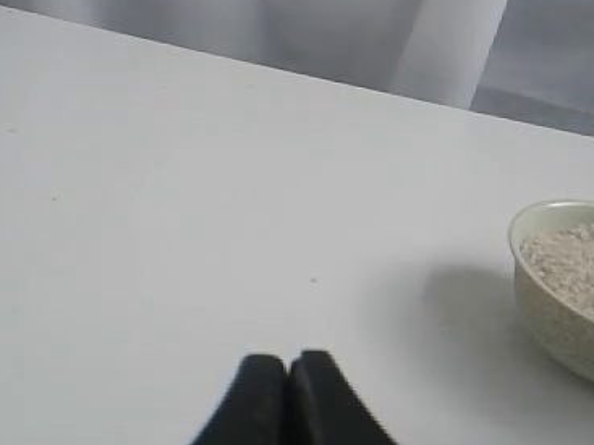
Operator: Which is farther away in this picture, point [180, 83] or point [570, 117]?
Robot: Point [570, 117].
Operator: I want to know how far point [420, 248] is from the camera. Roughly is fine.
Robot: 48 centimeters.
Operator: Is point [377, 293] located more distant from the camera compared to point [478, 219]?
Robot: No.
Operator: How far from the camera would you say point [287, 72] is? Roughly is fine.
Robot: 68 centimeters.
